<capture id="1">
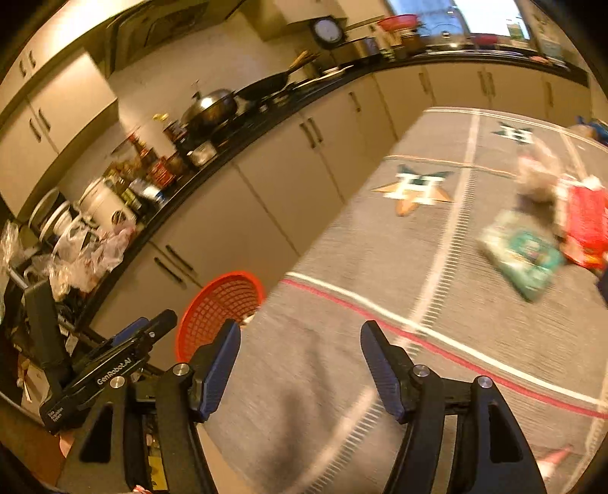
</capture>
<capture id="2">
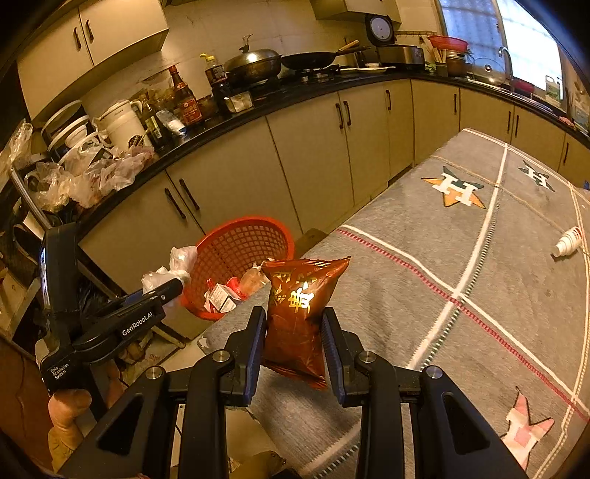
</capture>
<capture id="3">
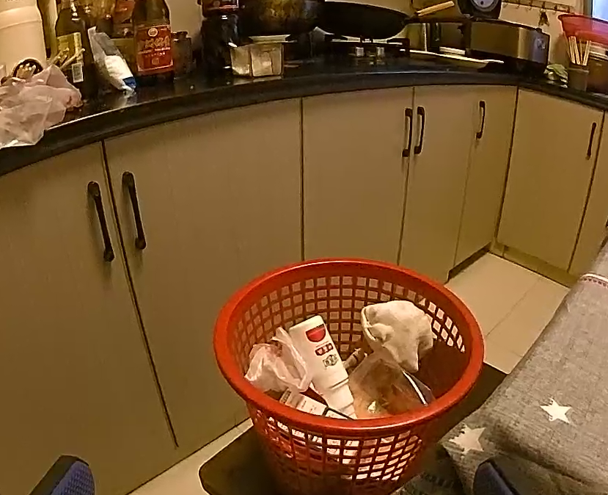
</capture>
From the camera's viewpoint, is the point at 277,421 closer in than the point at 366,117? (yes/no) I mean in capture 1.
Yes
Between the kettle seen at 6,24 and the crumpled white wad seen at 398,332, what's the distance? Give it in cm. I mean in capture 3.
The segment joining the kettle seen at 6,24 and the crumpled white wad seen at 398,332 has a length of 80.1 cm.
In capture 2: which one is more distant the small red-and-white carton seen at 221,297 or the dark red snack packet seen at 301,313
Of the small red-and-white carton seen at 221,297 and the dark red snack packet seen at 301,313, the more distant from the viewpoint is the small red-and-white carton.
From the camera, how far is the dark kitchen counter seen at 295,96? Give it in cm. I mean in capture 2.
The depth of the dark kitchen counter seen at 295,96 is 70.8 cm.
